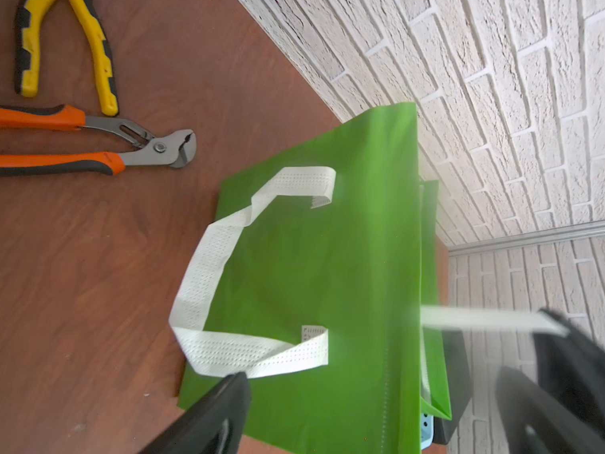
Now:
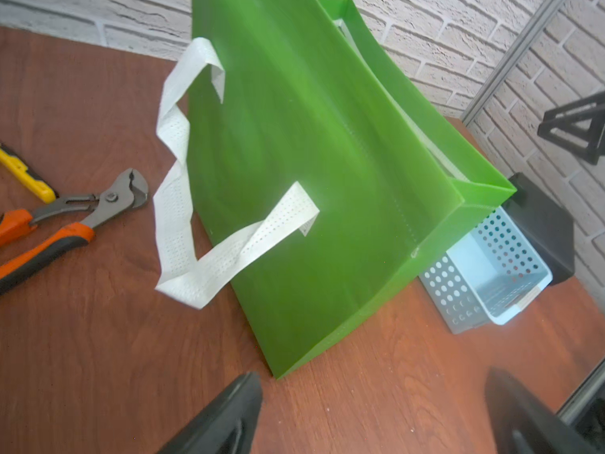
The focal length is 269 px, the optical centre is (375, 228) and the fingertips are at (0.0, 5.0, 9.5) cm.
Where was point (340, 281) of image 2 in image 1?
[303, 420]
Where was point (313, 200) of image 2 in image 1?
[328, 354]
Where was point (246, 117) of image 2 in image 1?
[322, 241]
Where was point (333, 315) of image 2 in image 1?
[279, 434]
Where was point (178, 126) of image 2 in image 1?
[270, 200]
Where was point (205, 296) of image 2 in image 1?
[207, 368]
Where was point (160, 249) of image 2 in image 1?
[187, 275]
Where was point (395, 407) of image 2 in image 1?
out of view
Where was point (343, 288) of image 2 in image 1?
[303, 428]
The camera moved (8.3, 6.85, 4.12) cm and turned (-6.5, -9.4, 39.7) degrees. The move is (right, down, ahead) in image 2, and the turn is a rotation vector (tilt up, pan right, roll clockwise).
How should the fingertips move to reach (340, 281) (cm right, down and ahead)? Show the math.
Same point in image 1: (303, 420)
Lens distortion: small
Without the rotation = (303, 420) rotated by (6.5, 9.4, -39.7) degrees = (468, 368)
Parallax in x = 468 − 340 = 128 px
Pixels from centre = 468 − 375 = 93 px
Depth = (focal length × move right − pixels from centre × move ahead) ÷ parallax = (269 × 8.3 − 93 × 4.12) ÷ 128 = (2232.7 − 383.16) ÷ 128 = 1849.54 ÷ 128 = 14.4 cm
Right of the camera ≈ -1.9 cm
Down from the camera ≈ 2.7 cm
Offset = (right, down, depth) − fingertips = (-1.9, 2.7, 14.4) − (0.0, 5.0, 9.5) = (-1.9, -2.3, 4.9) cm
Between the fingers? no
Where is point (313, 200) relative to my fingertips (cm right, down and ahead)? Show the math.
Same point in image 1: (328, 354)
Lens distortion: small
Without the rotation = (328, 354) rotated by (6.5, 9.4, -39.7) degrees = (448, 308)
Parallax in x = 448 − 313 = 135 px
Pixels from centre = 448 − 375 = 73 px
Depth = (focal length × move right − pixels from centre × move ahead) ÷ parallax = (269 × 8.3 − 73 × 4.12) ÷ 135 = (2232.7 − 300.76) ÷ 135 = 1931.94 ÷ 135 = 14.3 cm
Right of the camera = (x − centre x) × depth ÷ focal length = (313 − 375) × 14.3 ÷ 269 = -3.3 cm
Down from the camera = (y − centre y) × depth ÷ focal length = (200 − 228) × 14.3 ÷ 269 = -1.5 cm
Offset = (right, down, depth) − fingertips = (-3.3, -1.5, 14.3) − (0.0, 5.0, 9.5) = (-3.3, -6.5, 4.8) cm
Between the fingers? no
